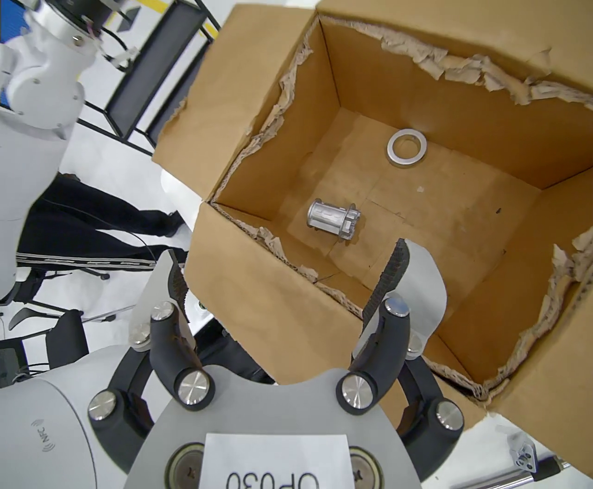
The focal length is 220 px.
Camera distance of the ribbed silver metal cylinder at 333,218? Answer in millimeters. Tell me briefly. It's about 305mm away.
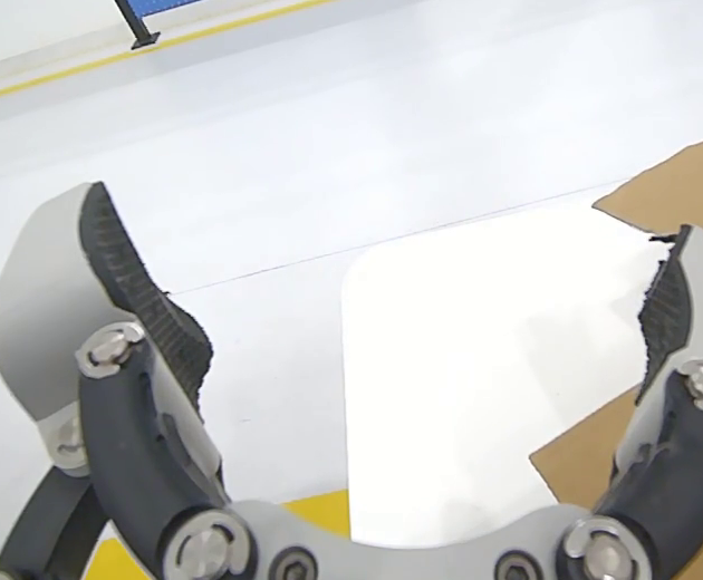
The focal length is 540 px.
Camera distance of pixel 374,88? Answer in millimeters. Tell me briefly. It's about 1869mm away.
